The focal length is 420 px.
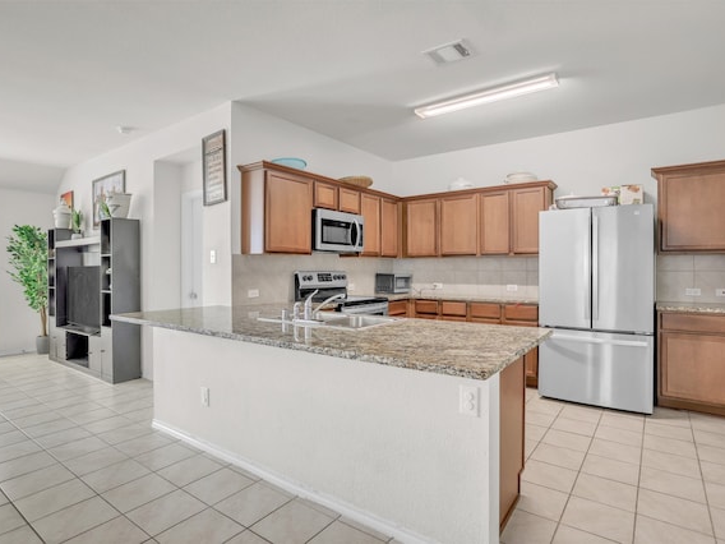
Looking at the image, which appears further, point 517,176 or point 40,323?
point 40,323

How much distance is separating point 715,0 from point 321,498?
3.51 m

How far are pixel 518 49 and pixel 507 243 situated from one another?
2.27 meters

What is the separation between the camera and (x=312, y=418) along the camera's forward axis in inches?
88.8

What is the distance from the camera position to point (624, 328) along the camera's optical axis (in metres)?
3.58

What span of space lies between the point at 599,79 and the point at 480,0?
1.59 metres

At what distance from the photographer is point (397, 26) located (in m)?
2.64

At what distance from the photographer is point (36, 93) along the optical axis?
373cm

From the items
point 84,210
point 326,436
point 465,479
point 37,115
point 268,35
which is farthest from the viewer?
point 84,210

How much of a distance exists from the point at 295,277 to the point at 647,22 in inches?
137

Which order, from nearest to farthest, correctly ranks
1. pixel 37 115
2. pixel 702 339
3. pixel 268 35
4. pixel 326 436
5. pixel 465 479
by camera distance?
pixel 465 479 → pixel 326 436 → pixel 268 35 → pixel 702 339 → pixel 37 115

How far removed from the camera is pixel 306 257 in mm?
4620

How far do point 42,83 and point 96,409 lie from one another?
9.09 ft

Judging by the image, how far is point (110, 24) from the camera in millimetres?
2670

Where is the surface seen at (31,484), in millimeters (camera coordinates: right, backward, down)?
(-1907, -2492, 1226)

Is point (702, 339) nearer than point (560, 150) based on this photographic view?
Yes

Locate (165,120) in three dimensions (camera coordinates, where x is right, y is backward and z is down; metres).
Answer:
(-2.01, -4.37, -1.54)

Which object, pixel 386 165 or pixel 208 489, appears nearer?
pixel 208 489

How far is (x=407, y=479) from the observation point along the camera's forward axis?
1897mm

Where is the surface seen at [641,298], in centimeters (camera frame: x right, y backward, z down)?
(236, -351, 22)

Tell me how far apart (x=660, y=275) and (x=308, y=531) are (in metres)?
4.00

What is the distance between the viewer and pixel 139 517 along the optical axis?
2.13 metres

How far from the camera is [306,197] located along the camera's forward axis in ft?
13.7
